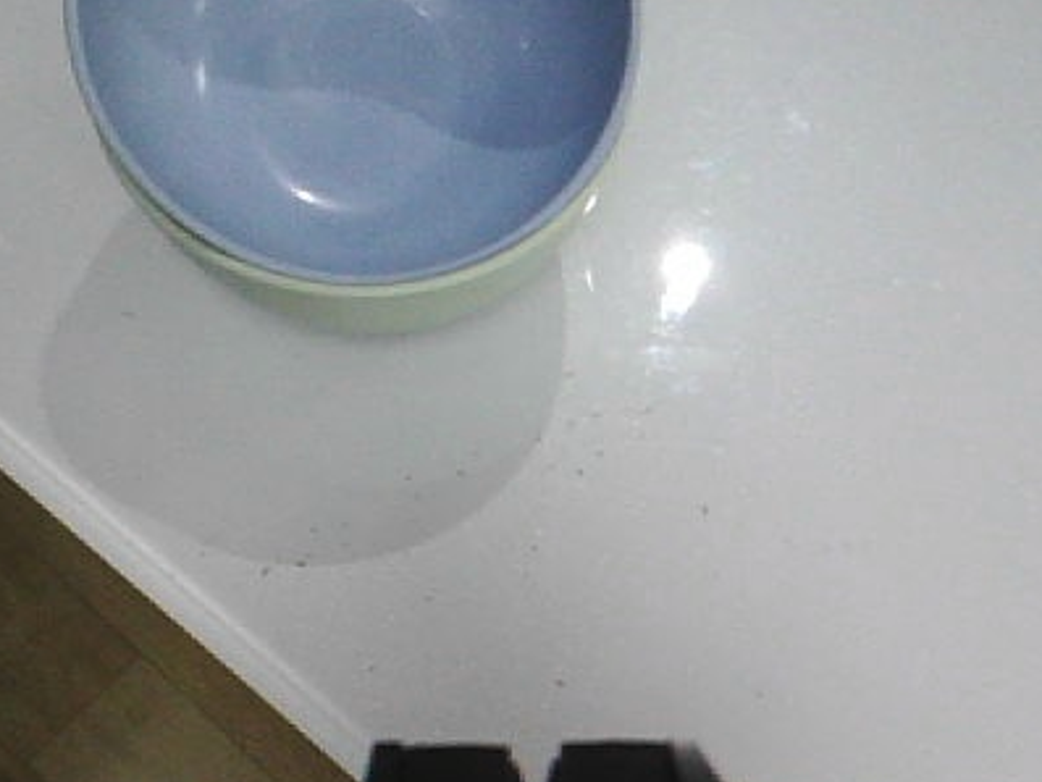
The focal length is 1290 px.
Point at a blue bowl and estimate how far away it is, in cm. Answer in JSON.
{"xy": [353, 87], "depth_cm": 36.5}
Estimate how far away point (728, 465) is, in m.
0.350
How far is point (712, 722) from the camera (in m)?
0.324
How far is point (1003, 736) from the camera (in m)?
0.326
